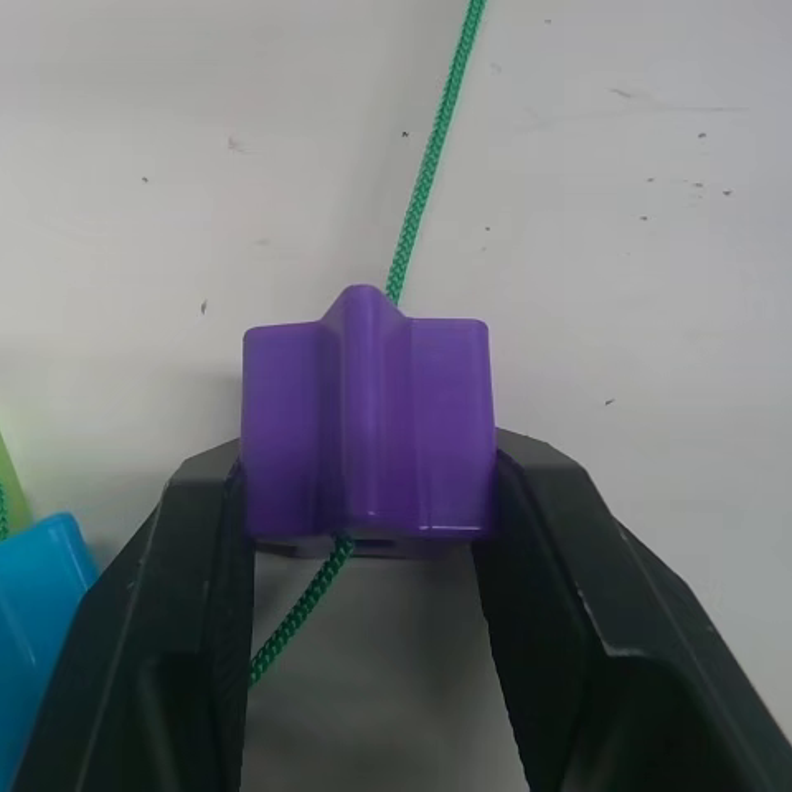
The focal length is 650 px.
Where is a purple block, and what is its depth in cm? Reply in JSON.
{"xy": [367, 433], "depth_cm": 7.5}
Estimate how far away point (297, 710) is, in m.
0.09
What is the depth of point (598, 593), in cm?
6.1
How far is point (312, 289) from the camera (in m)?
0.12
